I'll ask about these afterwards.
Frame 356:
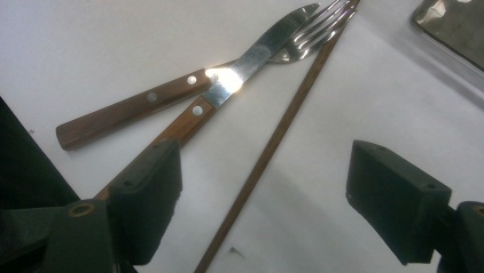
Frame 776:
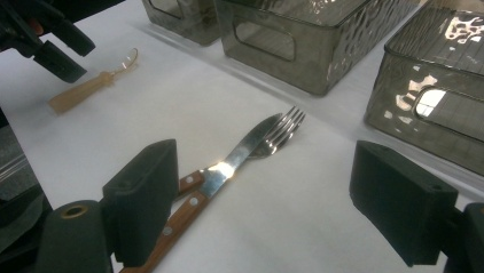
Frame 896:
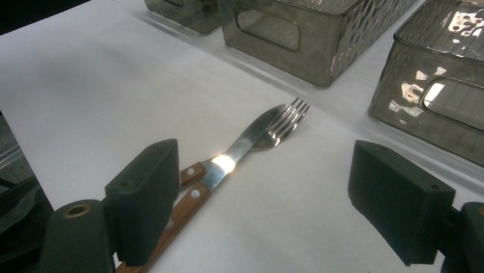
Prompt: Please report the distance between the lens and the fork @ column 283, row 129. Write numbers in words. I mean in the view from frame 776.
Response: Twenty-three centimetres.

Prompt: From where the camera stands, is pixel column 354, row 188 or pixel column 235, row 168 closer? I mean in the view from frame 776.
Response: Pixel column 354, row 188.

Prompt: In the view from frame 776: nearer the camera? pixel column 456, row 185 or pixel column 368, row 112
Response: Pixel column 456, row 185.

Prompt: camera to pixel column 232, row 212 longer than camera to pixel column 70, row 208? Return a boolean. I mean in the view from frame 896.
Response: True

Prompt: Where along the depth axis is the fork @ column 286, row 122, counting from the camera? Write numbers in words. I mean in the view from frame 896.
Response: Twenty-three centimetres.

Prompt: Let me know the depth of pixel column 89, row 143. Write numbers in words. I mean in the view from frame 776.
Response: Twenty-six centimetres.

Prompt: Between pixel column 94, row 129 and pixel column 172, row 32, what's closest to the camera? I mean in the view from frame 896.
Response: Pixel column 94, row 129.

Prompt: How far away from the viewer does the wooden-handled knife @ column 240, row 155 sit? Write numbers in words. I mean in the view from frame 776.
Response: Twenty-two centimetres.

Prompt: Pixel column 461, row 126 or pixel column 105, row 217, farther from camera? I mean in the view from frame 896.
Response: Pixel column 461, row 126.

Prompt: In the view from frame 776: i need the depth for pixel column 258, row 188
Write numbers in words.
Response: Twenty centimetres.

